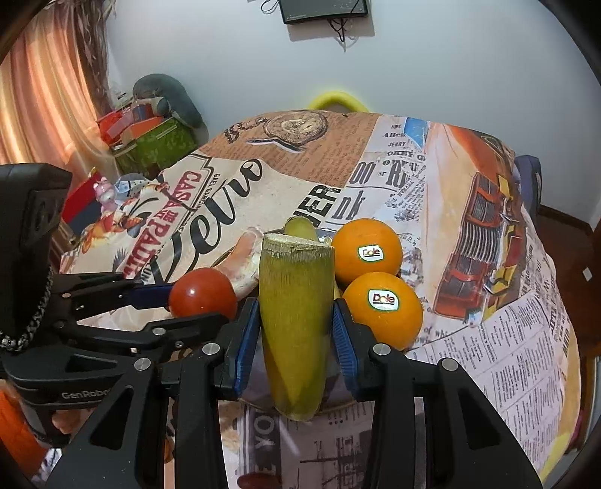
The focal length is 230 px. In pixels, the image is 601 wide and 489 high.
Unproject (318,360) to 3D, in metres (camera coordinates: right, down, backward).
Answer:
(0.012, 0.055, -0.105)

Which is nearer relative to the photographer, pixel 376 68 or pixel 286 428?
pixel 286 428

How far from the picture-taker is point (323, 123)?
42.6 centimetres

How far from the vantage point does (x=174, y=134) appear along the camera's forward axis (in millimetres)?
1225

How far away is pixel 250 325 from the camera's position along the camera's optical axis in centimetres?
9.4

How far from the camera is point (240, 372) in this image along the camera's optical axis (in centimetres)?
7.0

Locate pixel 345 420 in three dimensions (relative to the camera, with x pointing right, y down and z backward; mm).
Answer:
(38, 124, -132)

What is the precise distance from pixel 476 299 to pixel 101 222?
53.8 centimetres

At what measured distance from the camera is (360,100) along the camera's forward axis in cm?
94.3

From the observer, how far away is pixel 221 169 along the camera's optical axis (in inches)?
15.38

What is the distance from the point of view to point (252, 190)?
0.336 metres

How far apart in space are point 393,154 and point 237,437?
0.408m

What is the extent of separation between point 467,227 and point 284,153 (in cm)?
31.2

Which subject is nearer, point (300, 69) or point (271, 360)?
point (271, 360)

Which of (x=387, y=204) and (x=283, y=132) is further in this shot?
(x=283, y=132)

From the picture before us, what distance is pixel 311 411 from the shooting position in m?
0.112

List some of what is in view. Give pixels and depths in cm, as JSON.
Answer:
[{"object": "tomato", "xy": [203, 292], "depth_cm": 14.2}]

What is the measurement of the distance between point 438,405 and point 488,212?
0.283m
